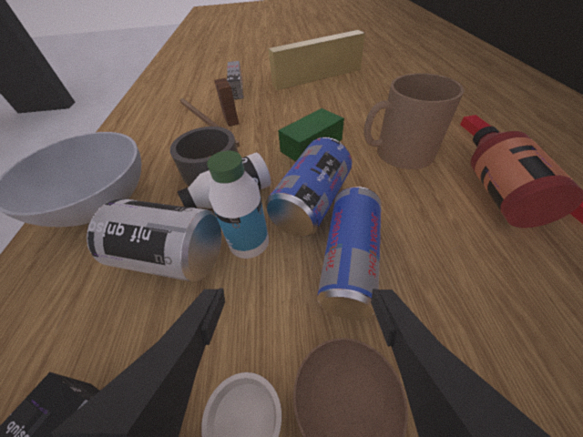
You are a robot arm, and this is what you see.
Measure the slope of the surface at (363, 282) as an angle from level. 22°
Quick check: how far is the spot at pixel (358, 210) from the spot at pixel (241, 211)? 11.7 cm
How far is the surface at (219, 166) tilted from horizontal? 0°
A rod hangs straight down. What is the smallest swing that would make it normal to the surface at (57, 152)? 77°
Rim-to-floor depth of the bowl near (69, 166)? 6.5 cm
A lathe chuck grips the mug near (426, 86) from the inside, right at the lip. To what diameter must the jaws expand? 8.1 cm
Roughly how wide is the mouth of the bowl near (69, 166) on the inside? 15.4 cm
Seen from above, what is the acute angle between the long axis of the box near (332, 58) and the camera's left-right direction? 24°
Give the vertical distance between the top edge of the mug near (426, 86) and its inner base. 9.3 cm
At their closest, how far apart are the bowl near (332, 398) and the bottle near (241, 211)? 12.1 cm
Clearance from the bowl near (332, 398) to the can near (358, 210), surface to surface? 2.2 cm
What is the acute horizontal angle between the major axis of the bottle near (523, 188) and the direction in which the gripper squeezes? 89°
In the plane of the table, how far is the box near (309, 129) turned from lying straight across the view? 41°
